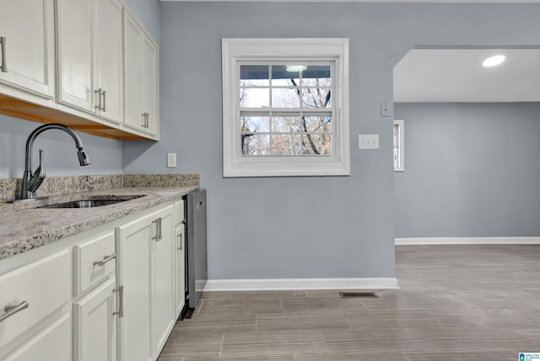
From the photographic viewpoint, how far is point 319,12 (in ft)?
9.50

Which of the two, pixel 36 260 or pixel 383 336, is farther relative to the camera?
pixel 383 336

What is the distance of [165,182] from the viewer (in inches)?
114

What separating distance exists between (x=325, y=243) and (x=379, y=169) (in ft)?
2.55

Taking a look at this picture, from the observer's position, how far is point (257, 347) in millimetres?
1923

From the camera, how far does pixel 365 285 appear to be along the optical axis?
289 cm

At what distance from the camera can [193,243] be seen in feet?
7.67

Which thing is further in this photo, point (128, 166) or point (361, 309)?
point (128, 166)

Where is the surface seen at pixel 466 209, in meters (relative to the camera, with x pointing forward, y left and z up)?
(4.74, -2.69, -0.39)

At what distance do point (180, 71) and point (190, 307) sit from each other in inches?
73.1

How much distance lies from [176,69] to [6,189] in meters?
1.68

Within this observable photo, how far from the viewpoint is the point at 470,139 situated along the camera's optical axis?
4.73 m

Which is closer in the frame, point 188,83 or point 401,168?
point 188,83

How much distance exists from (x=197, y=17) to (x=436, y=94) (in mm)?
3238

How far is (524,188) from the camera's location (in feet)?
15.6

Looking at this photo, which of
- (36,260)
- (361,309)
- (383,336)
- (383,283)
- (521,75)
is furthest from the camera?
(521,75)

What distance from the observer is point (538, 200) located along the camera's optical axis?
4.75 meters

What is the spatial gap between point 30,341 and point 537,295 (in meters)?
3.30

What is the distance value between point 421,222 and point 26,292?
15.8ft

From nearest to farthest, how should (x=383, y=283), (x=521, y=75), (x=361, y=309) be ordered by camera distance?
(x=361, y=309) → (x=383, y=283) → (x=521, y=75)

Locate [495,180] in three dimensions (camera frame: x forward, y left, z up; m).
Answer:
(4.75, -3.11, 0.00)

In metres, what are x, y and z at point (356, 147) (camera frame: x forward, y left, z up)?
(2.92, -0.73, 0.28)

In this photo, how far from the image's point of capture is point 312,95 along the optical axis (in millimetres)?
3059
